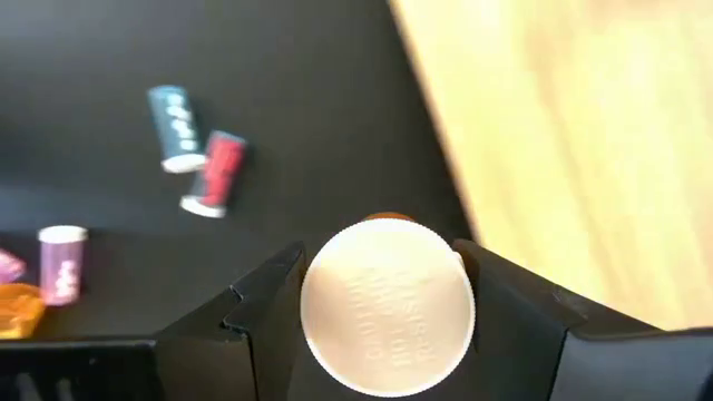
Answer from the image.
* **the white-capped amber-orange pill bottle depth estimate:** 9 centimetres
